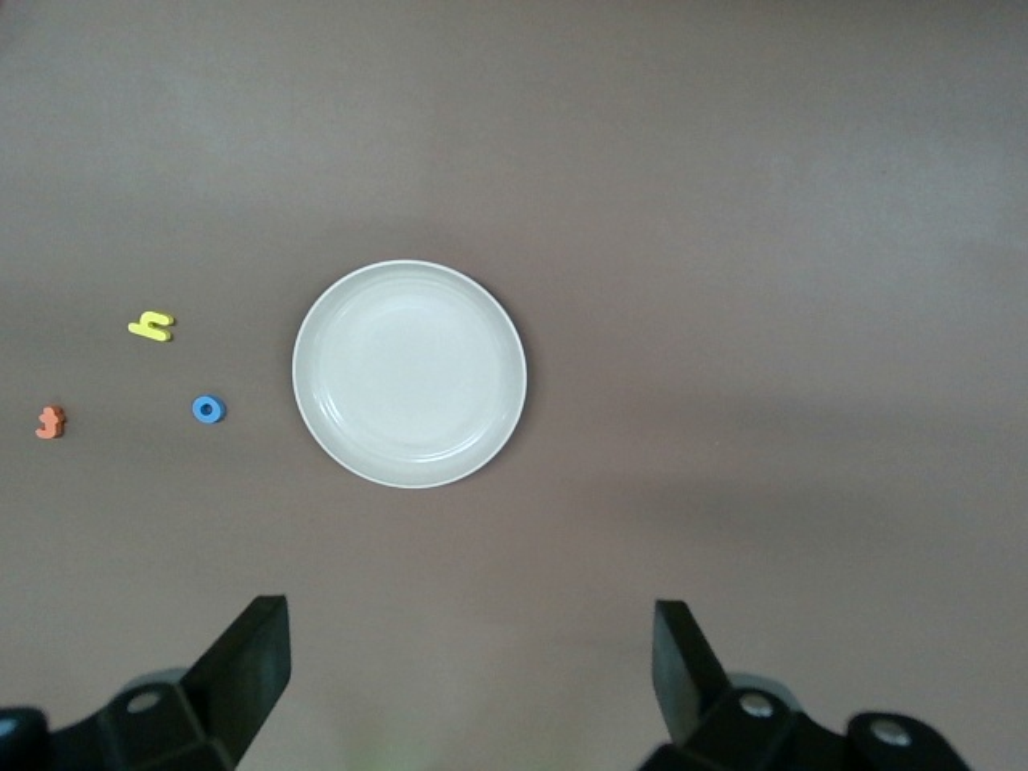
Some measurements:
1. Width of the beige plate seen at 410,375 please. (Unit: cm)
I'd put it at 20.0 centimetres.
